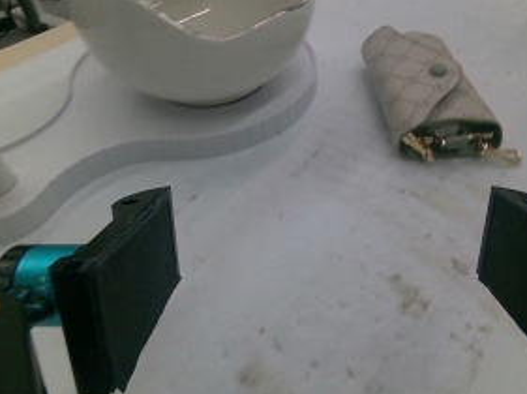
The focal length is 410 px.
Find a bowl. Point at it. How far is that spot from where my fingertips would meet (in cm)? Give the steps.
Where the fingertips would meet: at (327, 233), depth ≈ 11.4 cm
Bowl: at (194, 40), depth ≈ 18.9 cm
Forward = object depth - fingertip depth = 18.9 - 11.4 = 7.5 cm
Right of the fingertips ≈ -5.6 cm
Down from the fingertips ≈ -8.5 cm
Total distance = sqrt(forward^2 + right^2 + down^2) = sqrt(7.5^2 + (-5.6)^2 + (-8.5)^2) = 12.6 cm
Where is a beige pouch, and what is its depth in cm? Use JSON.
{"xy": [443, 126], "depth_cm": 22.7}
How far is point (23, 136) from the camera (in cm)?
23.7
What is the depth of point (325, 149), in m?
0.245
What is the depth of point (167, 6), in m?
0.263
